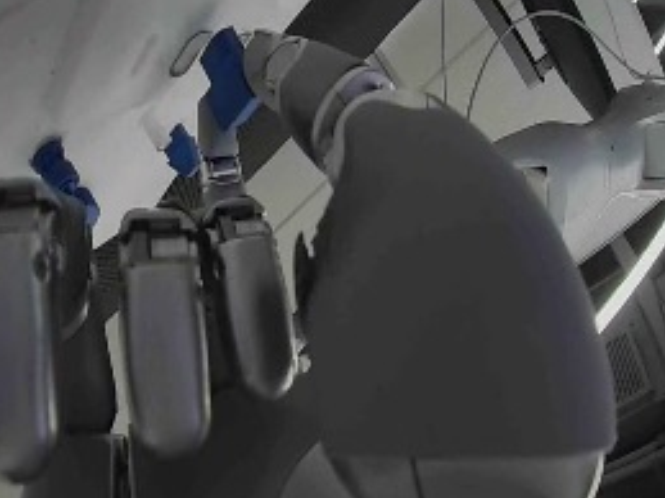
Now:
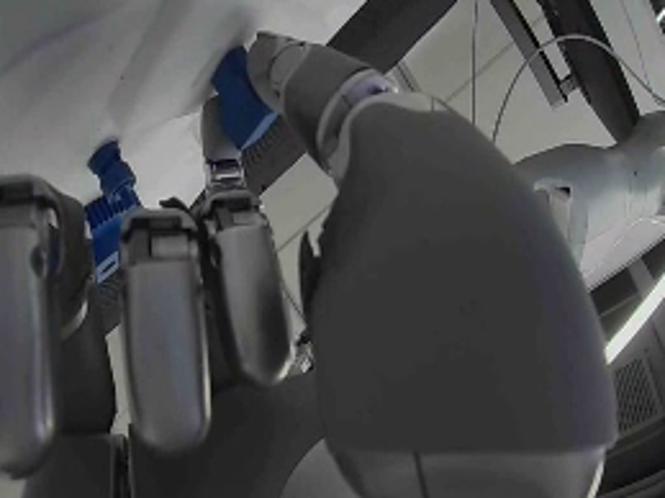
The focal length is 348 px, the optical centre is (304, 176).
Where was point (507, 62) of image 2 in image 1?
[482, 46]
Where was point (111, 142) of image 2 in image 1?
[54, 139]
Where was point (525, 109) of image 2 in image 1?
[500, 89]
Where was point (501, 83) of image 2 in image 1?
[475, 62]
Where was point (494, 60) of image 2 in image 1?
[470, 44]
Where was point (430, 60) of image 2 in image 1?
[406, 46]
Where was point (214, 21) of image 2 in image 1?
[145, 8]
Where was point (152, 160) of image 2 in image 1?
[99, 157]
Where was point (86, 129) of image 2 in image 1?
[23, 127]
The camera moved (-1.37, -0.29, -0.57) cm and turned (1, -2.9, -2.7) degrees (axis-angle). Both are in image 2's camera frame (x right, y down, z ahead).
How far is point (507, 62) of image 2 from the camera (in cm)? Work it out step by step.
In image 1: (482, 46)
Lens distortion: too large to triangulate
Depth ≈ 114.3 cm
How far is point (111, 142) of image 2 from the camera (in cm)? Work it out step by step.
In image 1: (54, 139)
Lens distortion: too large to triangulate
Depth ≈ 12.1 cm
